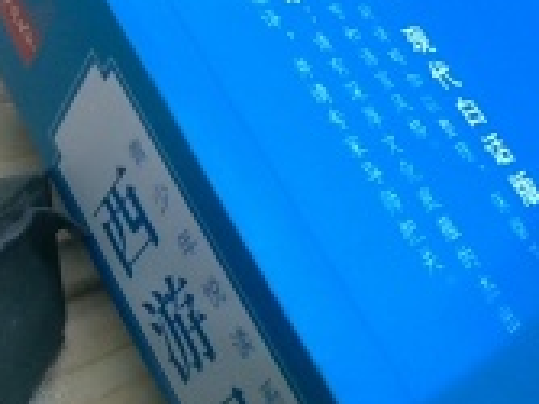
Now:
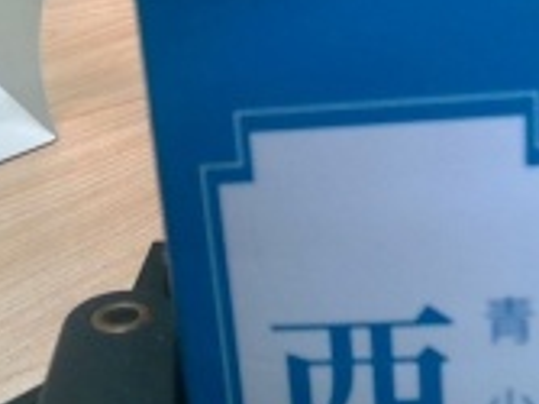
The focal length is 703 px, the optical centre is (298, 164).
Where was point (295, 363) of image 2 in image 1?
moved
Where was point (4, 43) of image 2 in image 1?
out of view
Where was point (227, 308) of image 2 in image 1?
moved
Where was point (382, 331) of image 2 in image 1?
moved
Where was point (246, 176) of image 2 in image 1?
moved
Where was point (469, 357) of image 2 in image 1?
moved
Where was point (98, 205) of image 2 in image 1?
out of view
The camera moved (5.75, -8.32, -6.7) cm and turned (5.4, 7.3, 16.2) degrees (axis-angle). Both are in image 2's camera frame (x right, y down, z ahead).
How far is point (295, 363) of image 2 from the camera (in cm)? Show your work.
Match in image 1: it moved, so can't triangulate
Depth: about 6.2 cm
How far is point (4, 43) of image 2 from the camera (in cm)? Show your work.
Match in image 1: out of view, so can't triangulate
Depth: about 31.5 cm
